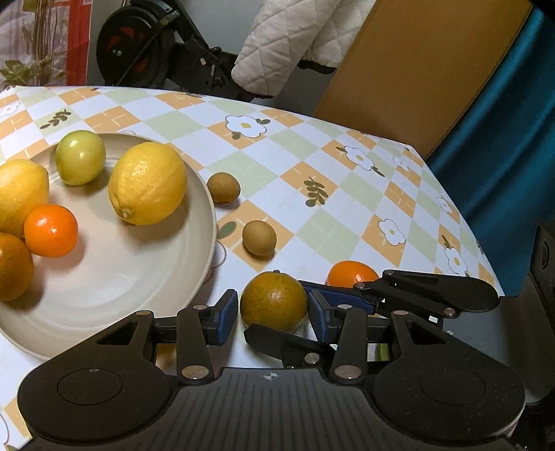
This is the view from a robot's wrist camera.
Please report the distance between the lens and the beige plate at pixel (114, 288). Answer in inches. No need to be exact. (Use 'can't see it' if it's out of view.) about 6in
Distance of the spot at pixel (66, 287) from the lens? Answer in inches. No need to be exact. about 5in
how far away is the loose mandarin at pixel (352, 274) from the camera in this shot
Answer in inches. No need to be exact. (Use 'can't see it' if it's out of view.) about 7in
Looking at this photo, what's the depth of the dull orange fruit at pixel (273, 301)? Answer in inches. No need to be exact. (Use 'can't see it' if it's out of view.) about 6in
